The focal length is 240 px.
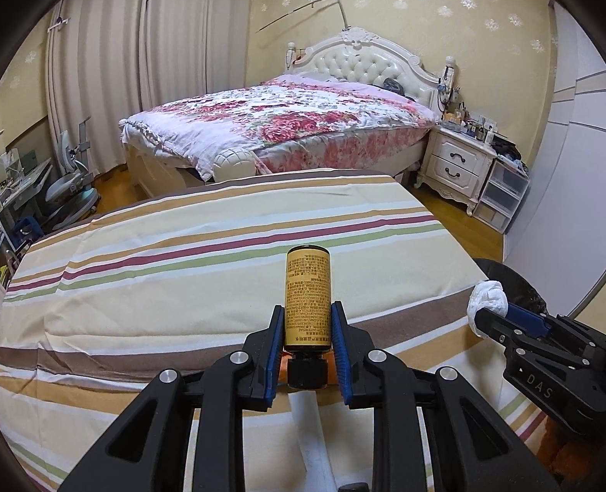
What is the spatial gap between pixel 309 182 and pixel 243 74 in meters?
3.144

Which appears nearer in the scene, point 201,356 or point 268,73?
point 201,356

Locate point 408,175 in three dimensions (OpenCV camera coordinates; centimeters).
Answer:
(83.3, -56.7, 168.6)

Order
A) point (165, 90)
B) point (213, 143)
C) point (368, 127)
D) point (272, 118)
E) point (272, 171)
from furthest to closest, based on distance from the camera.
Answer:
point (165, 90) → point (368, 127) → point (272, 118) → point (272, 171) → point (213, 143)

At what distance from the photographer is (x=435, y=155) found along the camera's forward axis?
148.9cm

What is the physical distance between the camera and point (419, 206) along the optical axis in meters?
0.325

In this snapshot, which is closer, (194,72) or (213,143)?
(213,143)

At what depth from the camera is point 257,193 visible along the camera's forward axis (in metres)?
0.331

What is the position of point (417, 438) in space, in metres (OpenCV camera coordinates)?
(0.028, 0.046, 0.038)

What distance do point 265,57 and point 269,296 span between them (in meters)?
3.394

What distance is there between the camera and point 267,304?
201 millimetres

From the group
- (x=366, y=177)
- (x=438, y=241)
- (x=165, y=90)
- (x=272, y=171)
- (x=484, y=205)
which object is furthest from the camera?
(x=165, y=90)

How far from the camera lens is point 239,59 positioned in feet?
7.435

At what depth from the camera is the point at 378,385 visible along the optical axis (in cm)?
6.4

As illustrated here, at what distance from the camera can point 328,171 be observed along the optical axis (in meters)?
0.400

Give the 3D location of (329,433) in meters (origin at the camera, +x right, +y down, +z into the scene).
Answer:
(0.017, 0.128, 0.123)

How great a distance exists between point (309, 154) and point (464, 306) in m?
0.580

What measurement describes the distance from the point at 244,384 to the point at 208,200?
30.1cm

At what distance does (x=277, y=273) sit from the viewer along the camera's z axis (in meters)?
0.228

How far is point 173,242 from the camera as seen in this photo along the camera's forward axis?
10.00 inches

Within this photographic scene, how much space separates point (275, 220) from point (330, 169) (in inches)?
7.26

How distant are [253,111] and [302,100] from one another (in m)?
0.399

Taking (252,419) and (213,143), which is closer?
(252,419)
